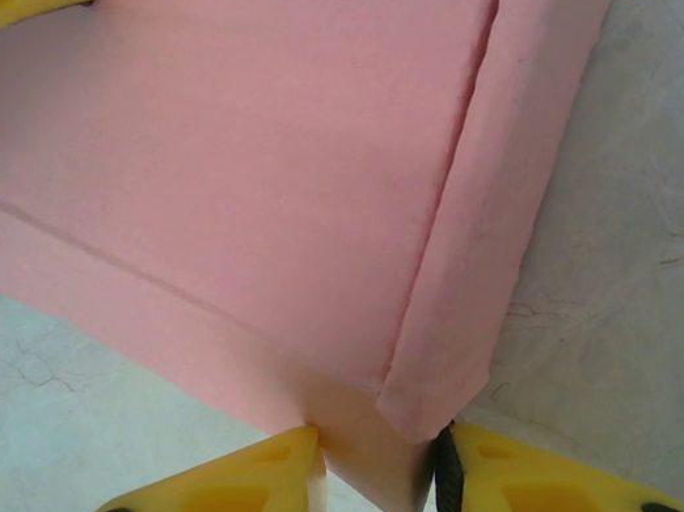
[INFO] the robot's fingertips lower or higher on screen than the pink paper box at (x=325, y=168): lower
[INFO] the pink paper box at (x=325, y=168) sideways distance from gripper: left 8 millimeters
